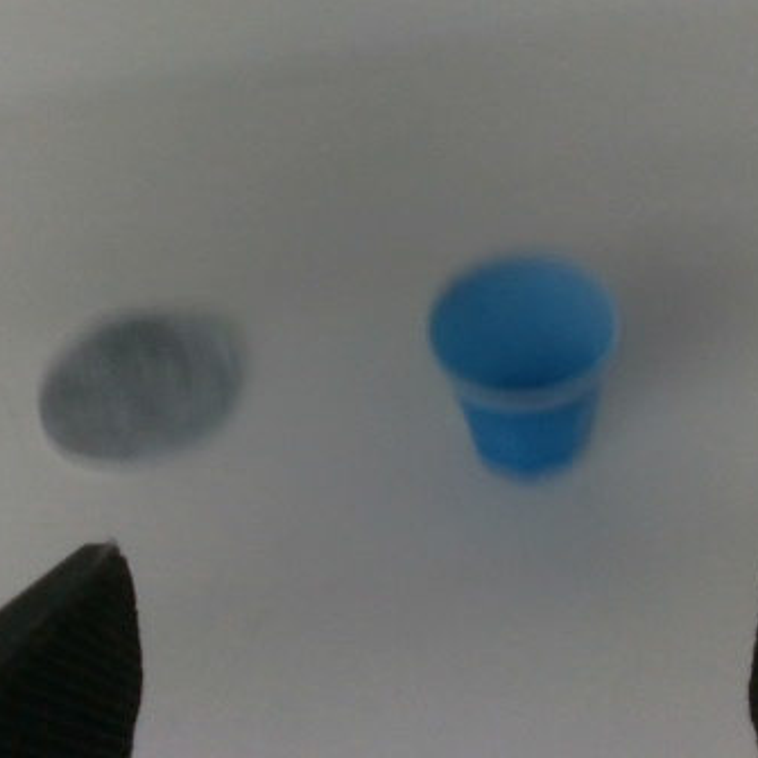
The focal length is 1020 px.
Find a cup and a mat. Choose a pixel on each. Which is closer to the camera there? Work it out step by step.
Cup: pixel (523, 363), depth ≈ 40.7 cm
Mat: pixel (141, 383), depth ≈ 46.8 cm
Depths: 40.7 < 46.8
Closer to the camera: cup
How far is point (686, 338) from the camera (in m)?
0.443
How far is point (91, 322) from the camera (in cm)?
49.1
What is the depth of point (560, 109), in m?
0.540
